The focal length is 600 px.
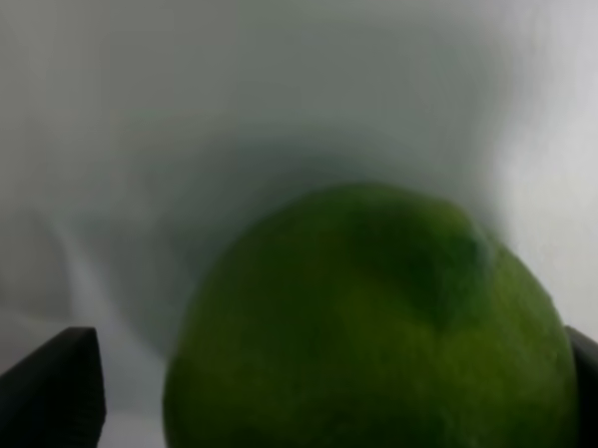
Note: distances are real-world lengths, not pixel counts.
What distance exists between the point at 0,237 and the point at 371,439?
9.1 centimetres

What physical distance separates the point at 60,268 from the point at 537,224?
0.097 m

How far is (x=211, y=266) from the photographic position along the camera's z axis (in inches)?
4.89

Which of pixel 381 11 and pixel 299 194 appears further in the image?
pixel 299 194

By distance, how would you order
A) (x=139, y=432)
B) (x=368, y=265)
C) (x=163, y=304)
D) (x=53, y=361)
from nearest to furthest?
1. (x=368, y=265)
2. (x=53, y=361)
3. (x=163, y=304)
4. (x=139, y=432)

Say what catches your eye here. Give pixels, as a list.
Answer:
- lime (381, 331)

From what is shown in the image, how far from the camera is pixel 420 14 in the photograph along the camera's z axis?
0.094 meters

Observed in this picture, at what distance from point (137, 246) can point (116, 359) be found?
0.034 meters

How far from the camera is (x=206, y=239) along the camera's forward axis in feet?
0.406

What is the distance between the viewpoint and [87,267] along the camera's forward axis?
0.424ft

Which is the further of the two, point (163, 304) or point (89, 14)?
point (163, 304)

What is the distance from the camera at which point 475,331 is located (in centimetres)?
7.7

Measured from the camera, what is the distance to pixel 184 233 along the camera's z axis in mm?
123

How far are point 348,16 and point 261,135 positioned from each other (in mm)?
27

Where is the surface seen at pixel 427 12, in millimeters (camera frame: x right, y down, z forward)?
(20, -33, 93)

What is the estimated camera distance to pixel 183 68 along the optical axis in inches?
4.11

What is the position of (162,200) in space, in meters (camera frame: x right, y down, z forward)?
(-0.027, -0.005, 0.119)

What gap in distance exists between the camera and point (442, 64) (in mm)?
97
